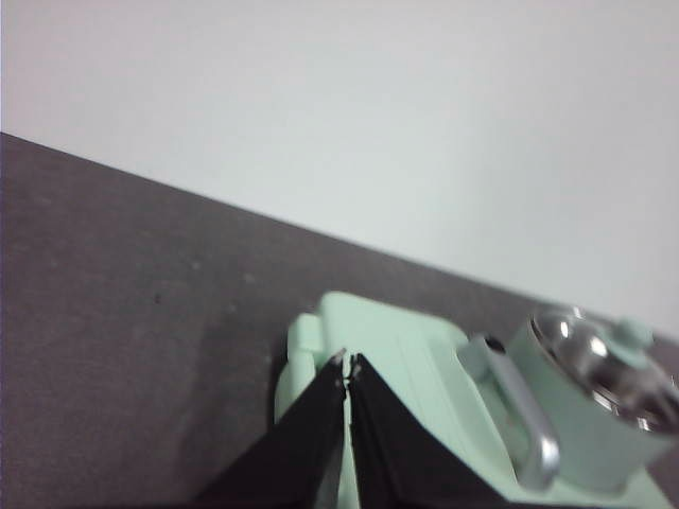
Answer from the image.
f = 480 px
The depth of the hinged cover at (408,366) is 0.413 metres.
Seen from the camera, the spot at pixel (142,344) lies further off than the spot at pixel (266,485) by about 0.367 metres.
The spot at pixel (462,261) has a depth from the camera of 0.874 metres.
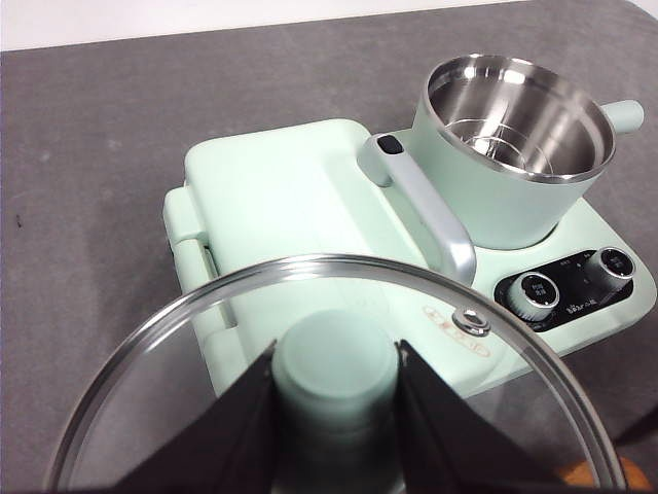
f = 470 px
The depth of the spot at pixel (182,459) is 0.074 metres.
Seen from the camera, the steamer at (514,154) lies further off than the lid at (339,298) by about 0.246 metres.
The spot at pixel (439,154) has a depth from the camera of 0.363 metres.
